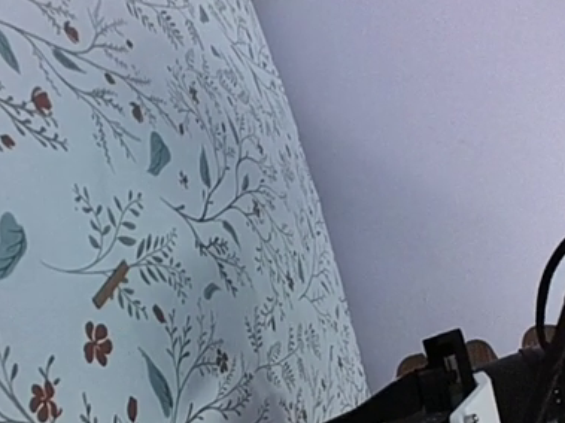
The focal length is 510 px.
<question>Pixel 336,289 and pixel 5,377: which one is nearer to the camera?
[A] pixel 336,289 [B] pixel 5,377</question>
<answer>[B] pixel 5,377</answer>
<question>I need the depth offset of pixel 145,157 relative to pixel 43,359, please.
[A] 6.1 inches [B] 4.2 inches [C] 2.0 inches [D] 2.9 inches</question>
<answer>[B] 4.2 inches</answer>
<question>If I'm looking through this camera, how far away is pixel 60,183?
[A] 1.4 inches [B] 6.8 inches [C] 2.3 inches [D] 4.0 inches</question>
<answer>[B] 6.8 inches</answer>
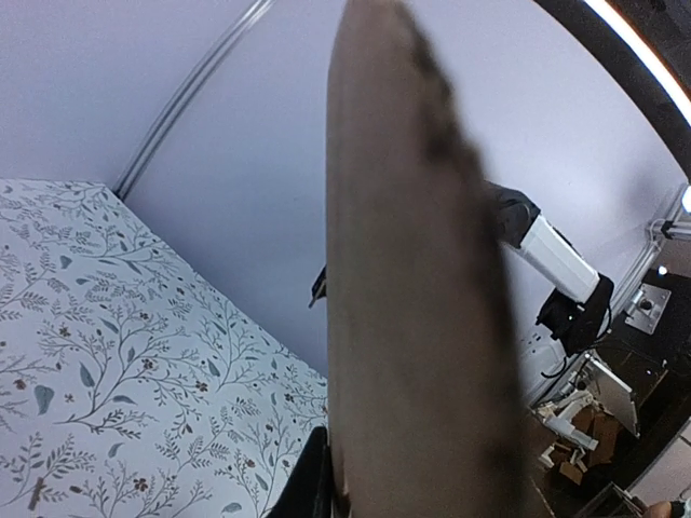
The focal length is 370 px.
<question>Pixel 217,203 and pixel 52,62: which one is nearer to the camera?
[A] pixel 52,62 [B] pixel 217,203</question>
<answer>[A] pixel 52,62</answer>
<question>I need the depth offset of pixel 90,223 relative to pixel 44,368, please.
[A] 38.8 inches [B] 10.0 inches [C] 15.7 inches [D] 24.7 inches</question>
<answer>[B] 10.0 inches</answer>
<question>If I'm looking through this camera, how far away is pixel 77,383?
[A] 92.6 inches [B] 45.3 inches [C] 10.8 inches [D] 22.2 inches</question>
<answer>[C] 10.8 inches</answer>
